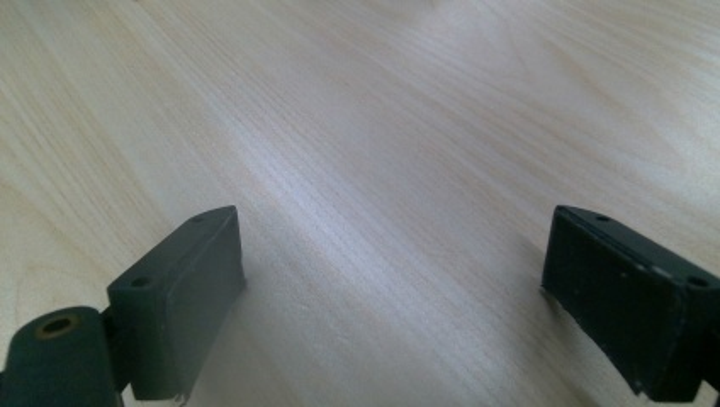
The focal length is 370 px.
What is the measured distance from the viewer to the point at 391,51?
0.144 m

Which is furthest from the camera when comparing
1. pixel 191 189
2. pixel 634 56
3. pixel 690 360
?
pixel 634 56

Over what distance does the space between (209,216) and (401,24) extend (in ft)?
0.380

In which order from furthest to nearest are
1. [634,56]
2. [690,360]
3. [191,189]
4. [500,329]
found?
[634,56] → [191,189] → [500,329] → [690,360]

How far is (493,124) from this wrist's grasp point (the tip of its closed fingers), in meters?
0.051

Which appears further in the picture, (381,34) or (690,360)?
(381,34)

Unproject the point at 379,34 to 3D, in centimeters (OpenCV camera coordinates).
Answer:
(0.8, -6.8, 14.8)

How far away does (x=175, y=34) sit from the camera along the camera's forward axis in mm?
151

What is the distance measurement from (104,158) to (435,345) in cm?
11.9

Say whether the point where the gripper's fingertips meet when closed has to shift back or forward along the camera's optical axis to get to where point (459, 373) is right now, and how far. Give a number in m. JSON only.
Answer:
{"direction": "back", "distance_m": 0.023}

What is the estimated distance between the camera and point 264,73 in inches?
5.48

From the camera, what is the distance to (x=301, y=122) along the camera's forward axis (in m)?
0.128

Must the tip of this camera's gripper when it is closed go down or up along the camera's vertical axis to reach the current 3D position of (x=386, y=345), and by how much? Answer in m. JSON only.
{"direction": "down", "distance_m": 0.029}

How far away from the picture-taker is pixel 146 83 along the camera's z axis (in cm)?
13.8

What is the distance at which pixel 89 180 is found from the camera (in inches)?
4.64

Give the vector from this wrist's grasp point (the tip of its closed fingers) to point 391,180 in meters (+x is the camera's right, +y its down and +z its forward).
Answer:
(0.001, -0.014, 0.004)

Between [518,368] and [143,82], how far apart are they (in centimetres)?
15.6

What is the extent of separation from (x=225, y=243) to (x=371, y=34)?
0.110m

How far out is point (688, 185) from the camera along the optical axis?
113mm

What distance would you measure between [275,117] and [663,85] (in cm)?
14.0

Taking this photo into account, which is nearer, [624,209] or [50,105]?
[624,209]

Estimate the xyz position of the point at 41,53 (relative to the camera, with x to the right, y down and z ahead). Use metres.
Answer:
(-0.126, -0.059, 0.145)

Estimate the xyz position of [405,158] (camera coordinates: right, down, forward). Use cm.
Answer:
(1.5, -1.4, 12.0)

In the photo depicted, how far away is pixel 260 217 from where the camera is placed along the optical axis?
4.36 inches

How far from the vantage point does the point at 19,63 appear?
14.3cm

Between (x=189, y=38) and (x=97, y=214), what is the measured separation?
81 millimetres
